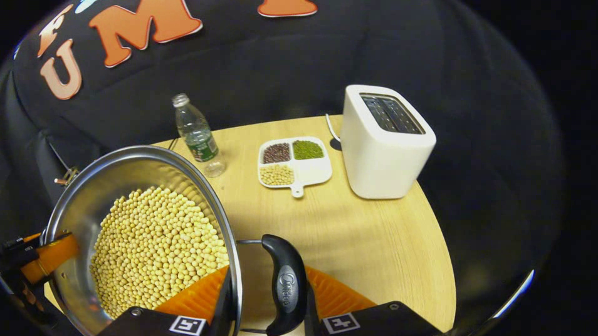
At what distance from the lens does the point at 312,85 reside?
1.853 ft

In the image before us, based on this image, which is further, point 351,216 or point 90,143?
point 90,143

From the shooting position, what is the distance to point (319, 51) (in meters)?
0.487

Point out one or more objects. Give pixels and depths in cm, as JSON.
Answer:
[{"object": "white toaster", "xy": [386, 144], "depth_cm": 26.2}]

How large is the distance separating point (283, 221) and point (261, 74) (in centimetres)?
44.2

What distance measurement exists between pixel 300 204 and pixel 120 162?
293mm

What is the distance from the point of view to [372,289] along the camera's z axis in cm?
24.2

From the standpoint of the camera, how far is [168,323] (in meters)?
0.044

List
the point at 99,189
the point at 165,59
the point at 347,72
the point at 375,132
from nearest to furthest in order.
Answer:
the point at 99,189
the point at 375,132
the point at 165,59
the point at 347,72

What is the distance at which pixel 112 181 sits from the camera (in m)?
0.160

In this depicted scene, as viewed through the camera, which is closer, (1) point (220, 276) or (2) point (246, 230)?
(1) point (220, 276)

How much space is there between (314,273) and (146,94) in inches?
25.70

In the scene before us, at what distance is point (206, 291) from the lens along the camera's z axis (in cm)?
8.2

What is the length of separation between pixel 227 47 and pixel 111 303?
62.5cm

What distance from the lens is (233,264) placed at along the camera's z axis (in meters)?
0.097

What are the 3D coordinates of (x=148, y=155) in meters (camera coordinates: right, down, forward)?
(-0.132, -0.018, 0.149)

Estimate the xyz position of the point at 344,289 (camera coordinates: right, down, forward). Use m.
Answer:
(0.029, 0.073, 0.094)

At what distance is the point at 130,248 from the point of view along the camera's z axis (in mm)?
142
